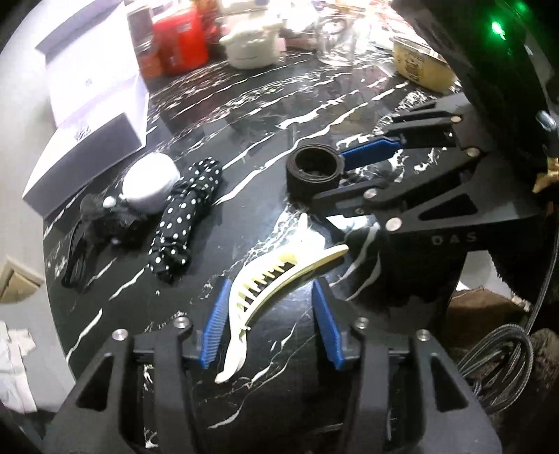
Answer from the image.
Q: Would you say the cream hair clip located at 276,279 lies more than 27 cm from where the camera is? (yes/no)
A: no
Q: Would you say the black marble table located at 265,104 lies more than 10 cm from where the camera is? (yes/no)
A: yes
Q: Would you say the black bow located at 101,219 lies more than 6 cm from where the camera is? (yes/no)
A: yes
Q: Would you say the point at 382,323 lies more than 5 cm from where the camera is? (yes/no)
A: yes
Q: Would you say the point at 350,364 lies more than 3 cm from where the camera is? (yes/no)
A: yes
